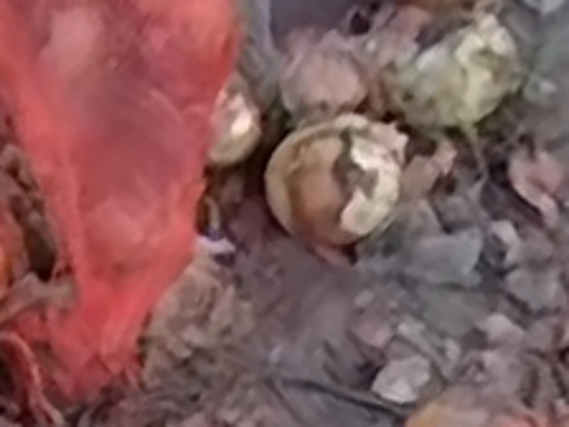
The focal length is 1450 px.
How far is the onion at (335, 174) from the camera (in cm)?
97.1
